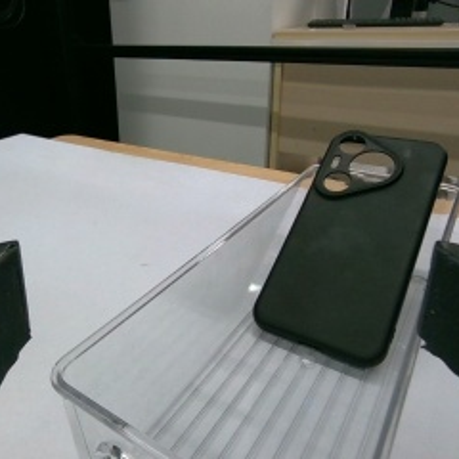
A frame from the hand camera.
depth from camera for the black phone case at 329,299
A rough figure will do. Looks like 0.24 m.
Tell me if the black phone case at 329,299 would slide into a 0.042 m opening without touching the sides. no
